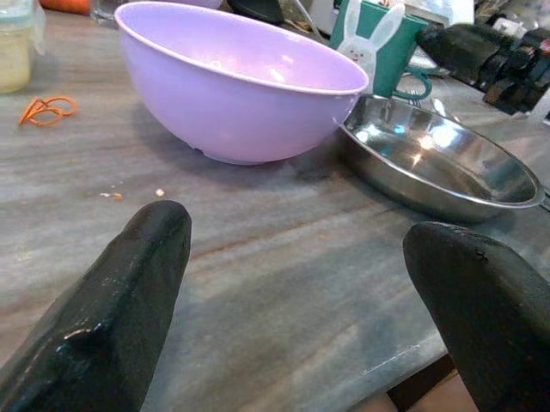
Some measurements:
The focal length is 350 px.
The spot at <368, 18> is at a depth of 321mm.
Measured point to point, the spot at <368, 18> and the spot at <268, 359> are 315mm apart.
In this image, the depth of the spot at <294, 266> is roughly 155mm.
